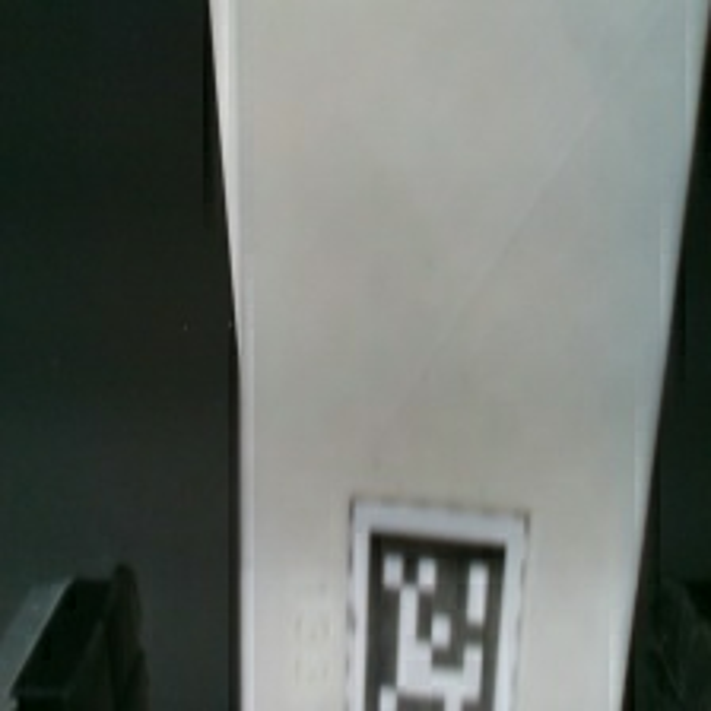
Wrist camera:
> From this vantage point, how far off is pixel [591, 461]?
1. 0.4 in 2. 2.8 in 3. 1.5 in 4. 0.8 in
2
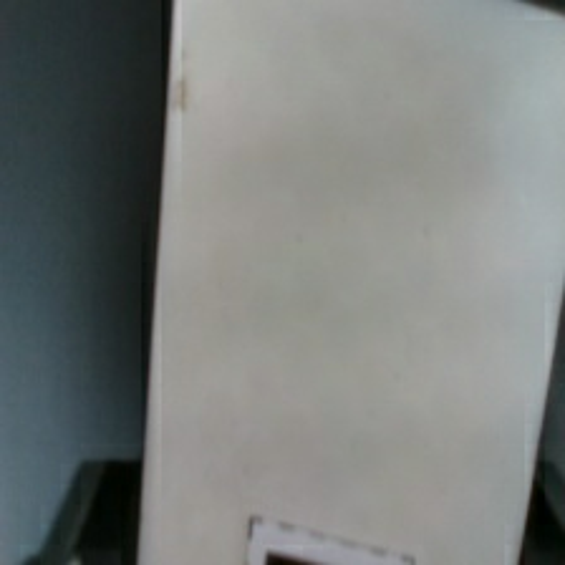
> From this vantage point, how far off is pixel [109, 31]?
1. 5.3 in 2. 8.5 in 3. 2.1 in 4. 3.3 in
4
